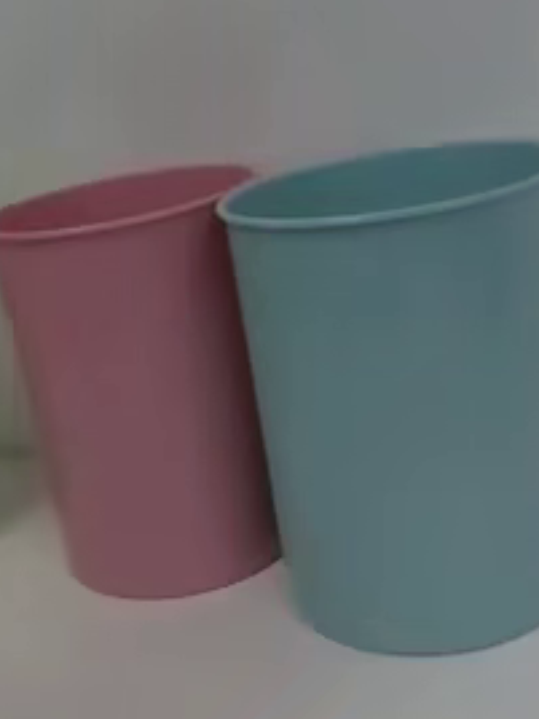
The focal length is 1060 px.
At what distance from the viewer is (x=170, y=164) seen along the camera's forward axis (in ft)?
2.124

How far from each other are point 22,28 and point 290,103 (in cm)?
19.0

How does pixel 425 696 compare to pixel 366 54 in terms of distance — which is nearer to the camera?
pixel 425 696

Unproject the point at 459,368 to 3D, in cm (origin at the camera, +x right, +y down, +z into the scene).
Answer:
(7.7, 0.5, 45.0)

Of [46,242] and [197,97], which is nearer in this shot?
[46,242]

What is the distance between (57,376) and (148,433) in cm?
5.6

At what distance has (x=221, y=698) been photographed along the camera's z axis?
49.6 cm

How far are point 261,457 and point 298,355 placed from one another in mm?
125

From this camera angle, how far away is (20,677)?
534mm

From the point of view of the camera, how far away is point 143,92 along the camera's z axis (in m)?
0.643

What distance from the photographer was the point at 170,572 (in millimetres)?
584

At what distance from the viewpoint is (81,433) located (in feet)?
1.837

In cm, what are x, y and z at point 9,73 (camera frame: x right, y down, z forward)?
(-16.7, -18.2, 68.7)

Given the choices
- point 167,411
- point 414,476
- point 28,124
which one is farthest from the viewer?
point 28,124

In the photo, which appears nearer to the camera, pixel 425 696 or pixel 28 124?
pixel 425 696

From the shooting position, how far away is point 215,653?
0.532 metres

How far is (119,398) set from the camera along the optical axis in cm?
54.1

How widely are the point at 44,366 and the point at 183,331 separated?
0.079 m

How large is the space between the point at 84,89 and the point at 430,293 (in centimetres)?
32.0

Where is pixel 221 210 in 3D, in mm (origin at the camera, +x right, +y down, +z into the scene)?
(-24, -68, 506)

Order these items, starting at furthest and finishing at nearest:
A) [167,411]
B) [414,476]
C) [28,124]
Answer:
[28,124]
[167,411]
[414,476]

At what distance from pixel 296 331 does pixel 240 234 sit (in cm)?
4.8

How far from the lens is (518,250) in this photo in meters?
0.442
